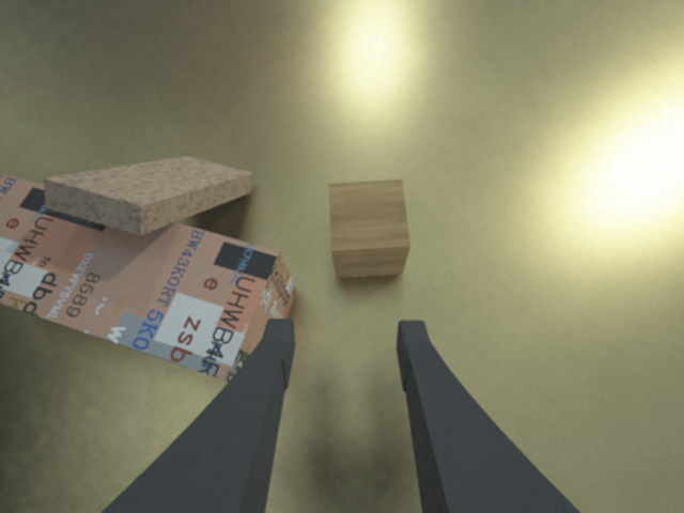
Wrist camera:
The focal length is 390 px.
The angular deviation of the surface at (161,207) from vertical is 0°.
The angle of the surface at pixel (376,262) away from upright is 0°.
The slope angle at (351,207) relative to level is 0°.
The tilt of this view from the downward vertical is 23°.
